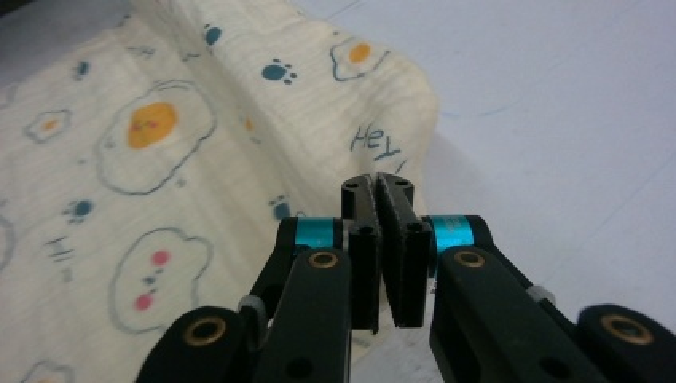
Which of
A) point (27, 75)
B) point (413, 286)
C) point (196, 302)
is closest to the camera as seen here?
point (413, 286)

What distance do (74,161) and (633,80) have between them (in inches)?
12.91

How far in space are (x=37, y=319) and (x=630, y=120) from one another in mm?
313

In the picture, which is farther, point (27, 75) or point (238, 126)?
point (27, 75)

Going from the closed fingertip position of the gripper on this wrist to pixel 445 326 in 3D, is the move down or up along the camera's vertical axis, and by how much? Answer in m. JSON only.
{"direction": "down", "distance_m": 0.021}

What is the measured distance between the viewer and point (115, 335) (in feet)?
0.53

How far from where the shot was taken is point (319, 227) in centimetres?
8.6

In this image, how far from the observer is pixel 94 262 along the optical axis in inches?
7.06

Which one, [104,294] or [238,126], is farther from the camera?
[238,126]

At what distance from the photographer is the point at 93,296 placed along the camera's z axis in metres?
0.17

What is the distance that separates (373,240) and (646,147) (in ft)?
0.56

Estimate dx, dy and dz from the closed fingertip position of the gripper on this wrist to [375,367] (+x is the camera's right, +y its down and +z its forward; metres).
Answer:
(0.007, 0.065, 0.027)

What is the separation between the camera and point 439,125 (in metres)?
0.19

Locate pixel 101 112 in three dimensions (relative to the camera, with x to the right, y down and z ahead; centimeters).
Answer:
(-15.9, -5.3, 23.1)

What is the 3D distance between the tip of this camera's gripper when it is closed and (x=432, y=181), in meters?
0.07

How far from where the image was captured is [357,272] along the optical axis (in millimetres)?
79

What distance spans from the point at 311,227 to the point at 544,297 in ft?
0.17

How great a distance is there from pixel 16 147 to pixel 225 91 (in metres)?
0.14

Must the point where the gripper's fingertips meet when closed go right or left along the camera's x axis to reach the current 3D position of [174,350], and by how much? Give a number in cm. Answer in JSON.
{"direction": "left", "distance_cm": 3.3}

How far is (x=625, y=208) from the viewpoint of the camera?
0.510ft

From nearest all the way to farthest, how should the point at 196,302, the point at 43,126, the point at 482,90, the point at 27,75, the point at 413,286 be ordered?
the point at 413,286 → the point at 196,302 → the point at 482,90 → the point at 43,126 → the point at 27,75

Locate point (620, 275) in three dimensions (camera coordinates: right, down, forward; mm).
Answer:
(118, 35, 143)

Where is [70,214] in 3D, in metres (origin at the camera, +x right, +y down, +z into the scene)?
(-0.152, 0.013, 0.196)

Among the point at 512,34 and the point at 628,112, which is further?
the point at 512,34

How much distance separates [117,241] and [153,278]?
33 millimetres

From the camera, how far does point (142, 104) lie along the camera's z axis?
229mm

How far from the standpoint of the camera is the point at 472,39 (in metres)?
0.22
